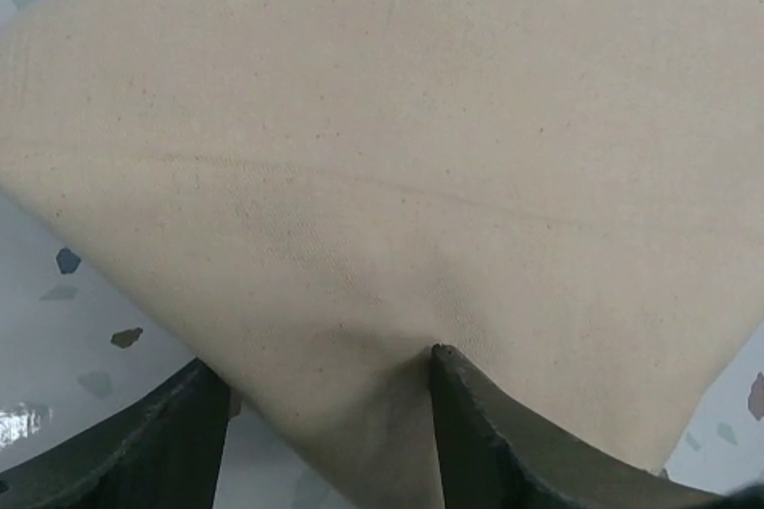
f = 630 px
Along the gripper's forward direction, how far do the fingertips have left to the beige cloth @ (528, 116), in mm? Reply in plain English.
Along the gripper's pointing direction, the beige cloth @ (528, 116) lies ahead of the fingertips by 50 millimetres.
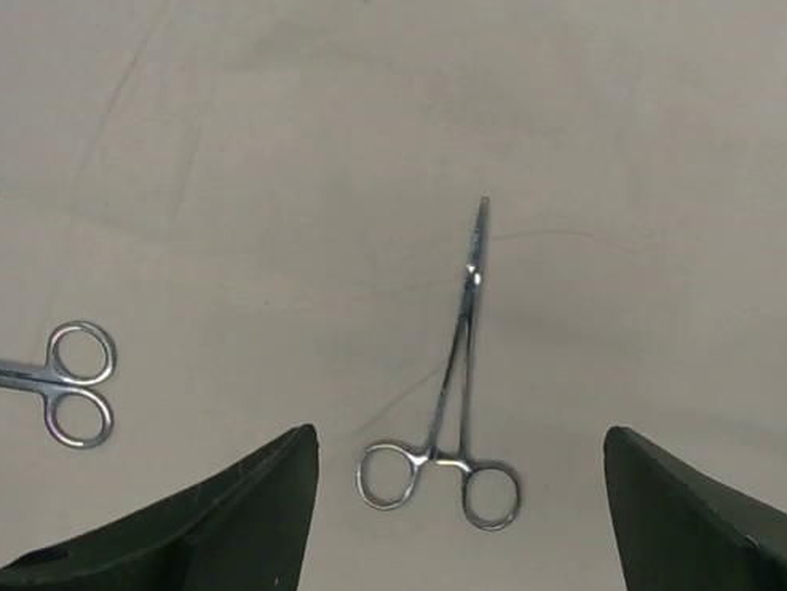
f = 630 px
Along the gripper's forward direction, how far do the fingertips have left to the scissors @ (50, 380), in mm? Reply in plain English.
Along the gripper's pointing direction, the scissors @ (50, 380) lies ahead of the fingertips by 79 millimetres.
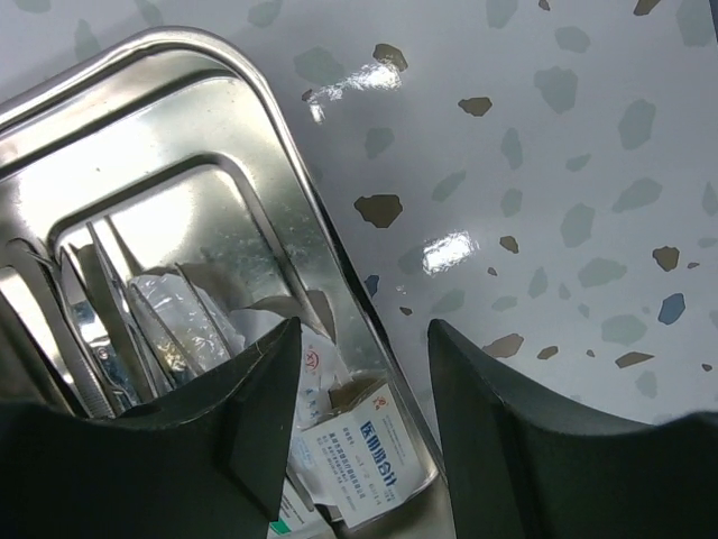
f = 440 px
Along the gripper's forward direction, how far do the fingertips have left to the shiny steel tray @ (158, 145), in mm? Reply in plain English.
Along the gripper's pointing direction, the shiny steel tray @ (158, 145) lies ahead of the fingertips by 70 millimetres.
